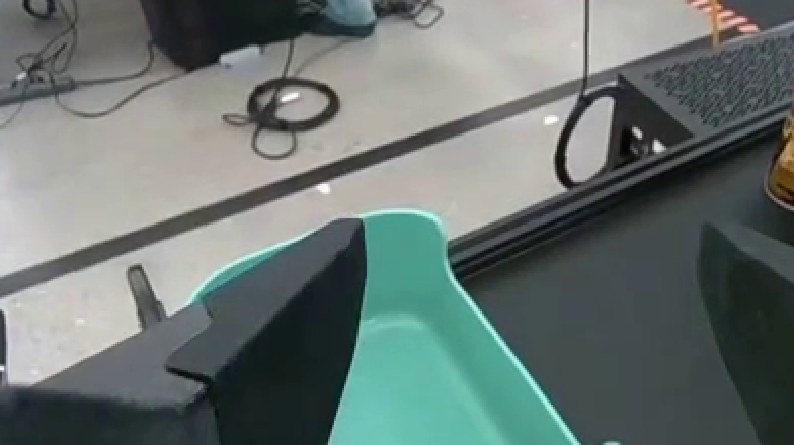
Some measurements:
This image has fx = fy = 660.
* **gripper lateral delta to the green tray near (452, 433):** left 0.020 m
* **gripper-frame up/down to the green tray:** down 0.214 m
* **distance from camera to the green tray:** 0.356 m
